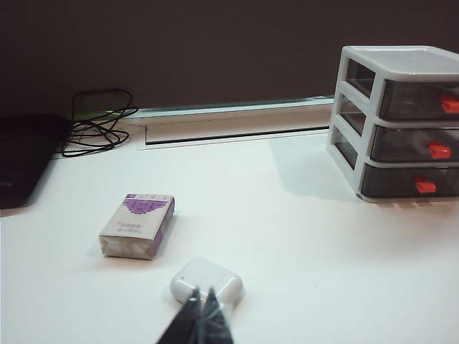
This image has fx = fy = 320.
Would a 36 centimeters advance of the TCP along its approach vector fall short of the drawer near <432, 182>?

No.

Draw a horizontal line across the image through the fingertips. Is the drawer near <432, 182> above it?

Yes.

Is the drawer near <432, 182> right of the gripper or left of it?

Right.

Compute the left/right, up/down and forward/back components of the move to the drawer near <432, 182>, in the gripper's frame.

Right 24.4 centimeters, down 12.2 centimeters, forward 27.8 centimeters.

